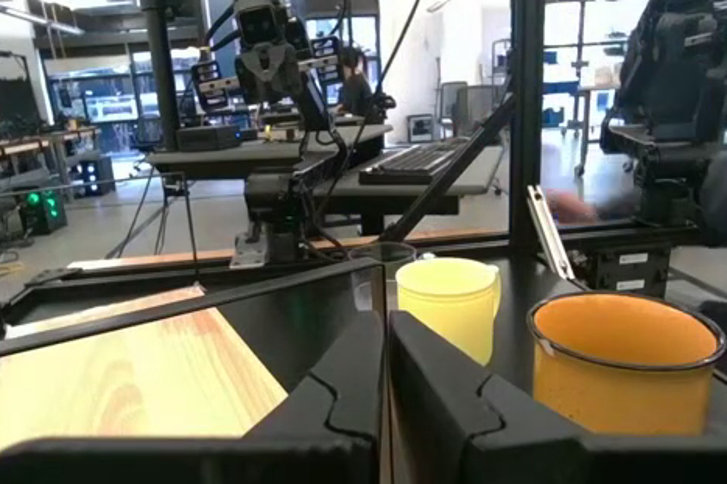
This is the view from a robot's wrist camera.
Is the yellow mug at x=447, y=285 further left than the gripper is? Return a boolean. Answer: False
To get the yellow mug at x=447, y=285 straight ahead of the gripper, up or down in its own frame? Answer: Down
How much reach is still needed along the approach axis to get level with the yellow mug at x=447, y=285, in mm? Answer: About 312 millimeters
